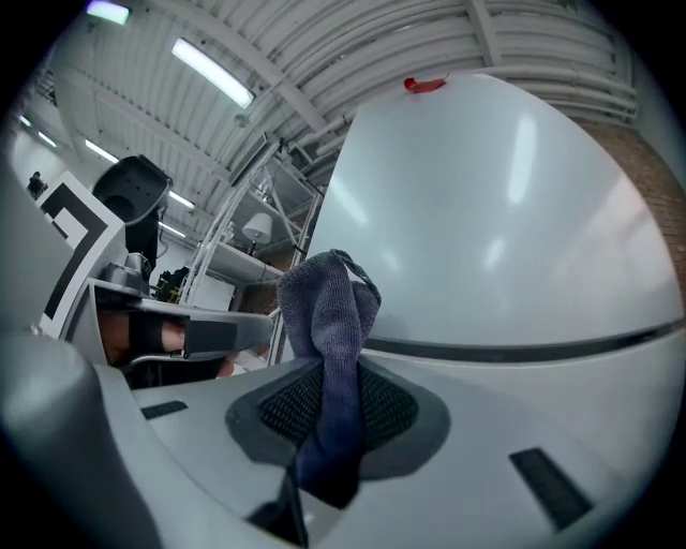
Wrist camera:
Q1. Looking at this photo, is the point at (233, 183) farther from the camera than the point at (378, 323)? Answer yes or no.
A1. yes

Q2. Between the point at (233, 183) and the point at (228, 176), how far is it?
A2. 367 millimetres

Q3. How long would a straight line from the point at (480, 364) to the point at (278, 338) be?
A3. 1130 millimetres

